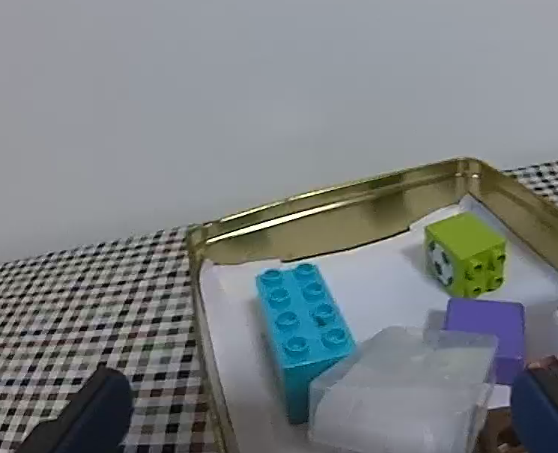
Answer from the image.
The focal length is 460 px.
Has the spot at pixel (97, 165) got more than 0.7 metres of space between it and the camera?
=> no
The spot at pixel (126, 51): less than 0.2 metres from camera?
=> no
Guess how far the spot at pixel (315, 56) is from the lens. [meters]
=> 0.288 metres
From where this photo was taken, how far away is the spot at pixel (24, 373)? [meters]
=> 0.215 metres
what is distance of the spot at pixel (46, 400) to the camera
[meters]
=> 0.197 metres
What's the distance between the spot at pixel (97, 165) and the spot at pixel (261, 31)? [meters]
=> 0.145 metres
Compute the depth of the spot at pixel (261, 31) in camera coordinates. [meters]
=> 0.277 metres
